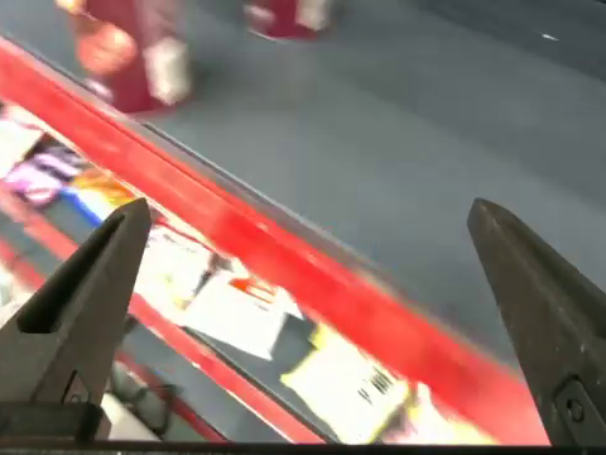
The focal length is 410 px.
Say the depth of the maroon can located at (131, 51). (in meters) Approximately 0.230 m
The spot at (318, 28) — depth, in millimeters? Approximately 353 mm
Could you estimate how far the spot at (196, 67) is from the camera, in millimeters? Approximately 308 mm
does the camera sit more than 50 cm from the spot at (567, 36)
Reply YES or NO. NO
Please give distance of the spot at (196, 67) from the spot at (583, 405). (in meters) Approximately 0.305 m
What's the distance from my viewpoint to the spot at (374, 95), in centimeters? Approximately 31.7 cm
